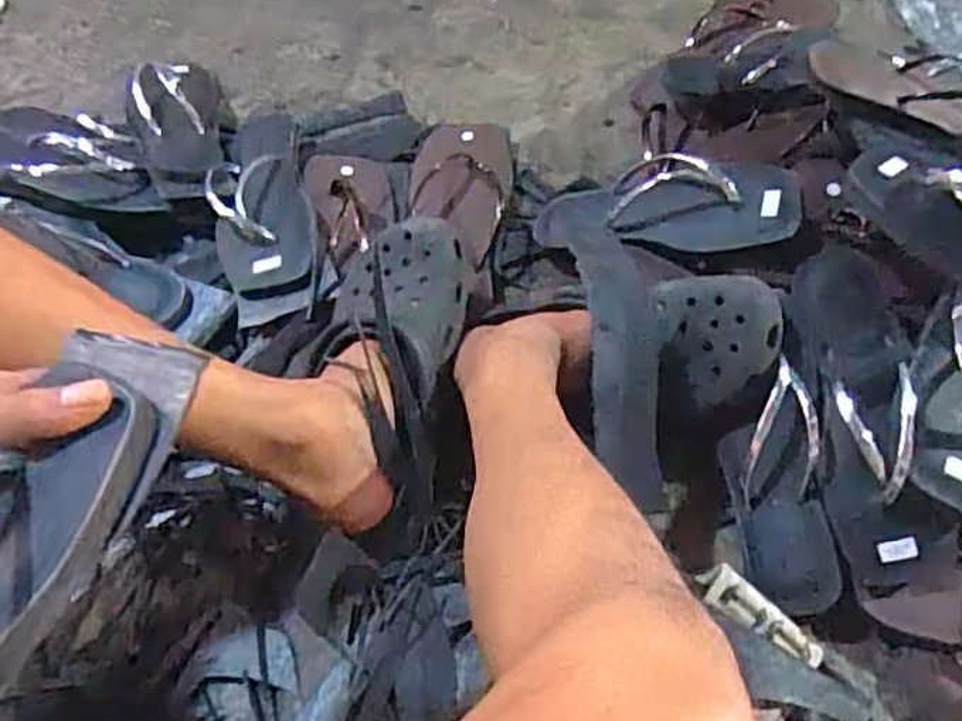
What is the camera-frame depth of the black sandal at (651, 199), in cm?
72.5
